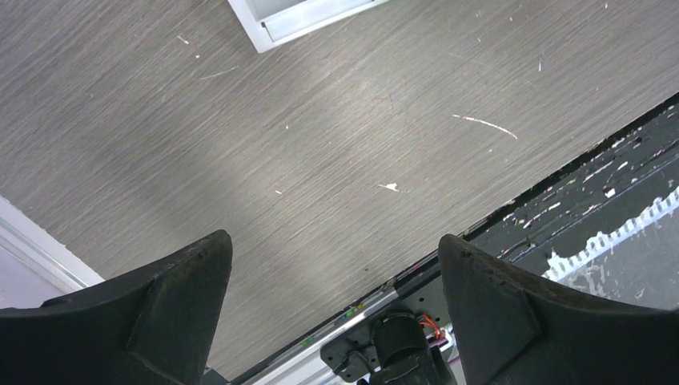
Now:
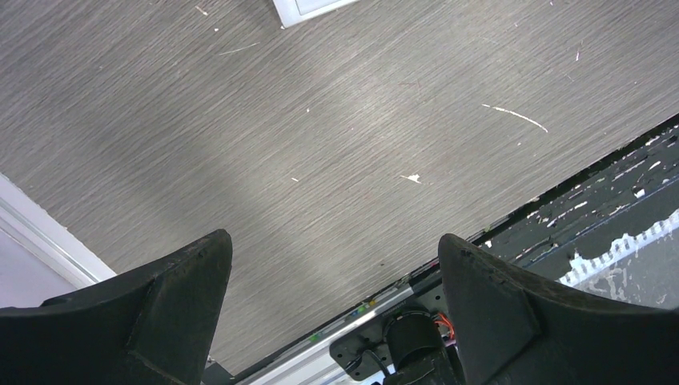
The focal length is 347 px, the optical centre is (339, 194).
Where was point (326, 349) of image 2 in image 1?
[317, 352]
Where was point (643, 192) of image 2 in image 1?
[613, 191]
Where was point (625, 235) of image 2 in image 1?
[599, 233]
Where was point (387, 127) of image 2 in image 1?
[363, 139]
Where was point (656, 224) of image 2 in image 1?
[629, 222]
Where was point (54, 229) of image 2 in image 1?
[54, 247]
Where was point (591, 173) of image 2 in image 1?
[562, 175]
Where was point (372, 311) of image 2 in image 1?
[360, 314]
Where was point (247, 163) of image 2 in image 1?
[232, 178]
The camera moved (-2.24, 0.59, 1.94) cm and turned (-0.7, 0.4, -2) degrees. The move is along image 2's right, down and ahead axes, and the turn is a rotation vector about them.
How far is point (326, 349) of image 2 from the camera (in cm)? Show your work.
Same point in image 1: (317, 352)
Lens distortion: small
Corrected for the turn = (317, 352) rotated by (0.7, -0.4, 2) degrees = (309, 346)
Shift in x = 309 - 326 = -17 px
Pixels from centre = 309 - 339 = -30 px
Depth = (focal length * move right - pixels from centre * move ahead) / shift = (347 * (-2.24) - (-30) * 1.94) / (-17) = (-777.28 - (-58.2)) / (-17) = -719.08 / (-17) = 42.3 cm
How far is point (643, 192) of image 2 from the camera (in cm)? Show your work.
Same point in image 1: (613, 191)
Lens distortion: small
Corrected for the turn = (613, 191) rotated by (0.7, -0.4, 2) degrees = (609, 196)
Shift in x = 609 - 643 = -34 px
Pixels from centre = 609 - 339 = 270 px
Depth = (focal length * move right - pixels from centre * move ahead) / shift = (347 * (-2.24) - 270 * 1.94) / (-34) = (-777.28 - 523.8) / (-34) = -1301.08 / (-34) = 38.3 cm
